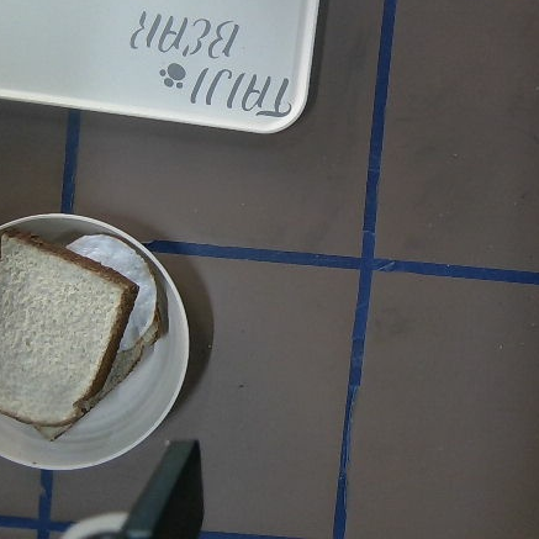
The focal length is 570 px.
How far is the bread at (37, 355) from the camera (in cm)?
44.4
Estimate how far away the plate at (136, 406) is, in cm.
44.7
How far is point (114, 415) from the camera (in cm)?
46.4
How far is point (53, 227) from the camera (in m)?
0.445
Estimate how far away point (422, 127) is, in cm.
46.7
